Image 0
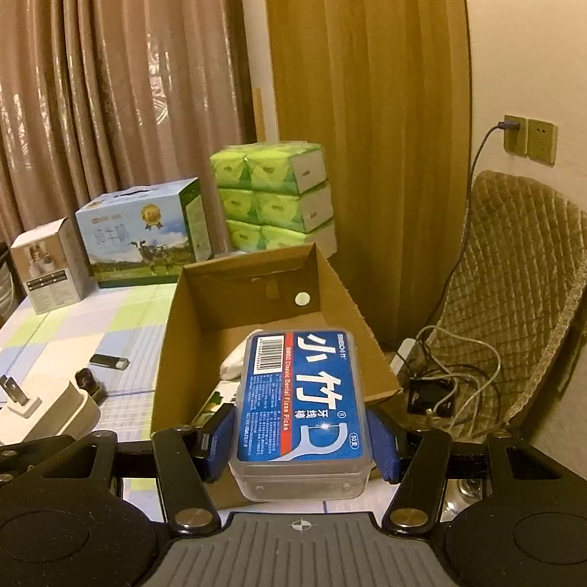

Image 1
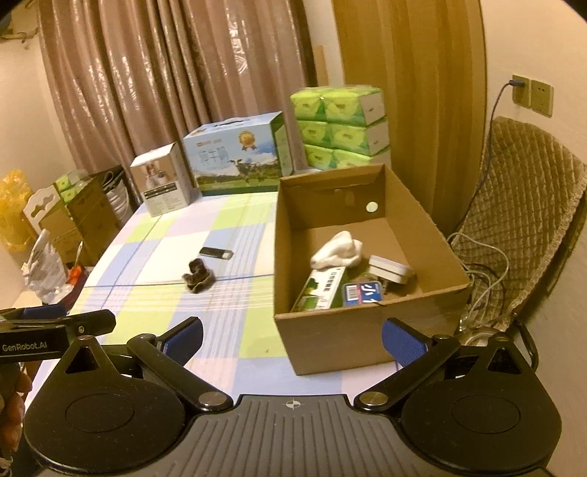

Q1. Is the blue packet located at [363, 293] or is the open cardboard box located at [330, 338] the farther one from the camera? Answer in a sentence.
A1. Between the blue packet located at [363, 293] and the open cardboard box located at [330, 338], the greater distance from the camera belongs to the blue packet.

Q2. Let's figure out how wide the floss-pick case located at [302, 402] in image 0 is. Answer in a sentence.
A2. The floss-pick case located at [302, 402] in image 0 is approximately 4.7 cm in width.

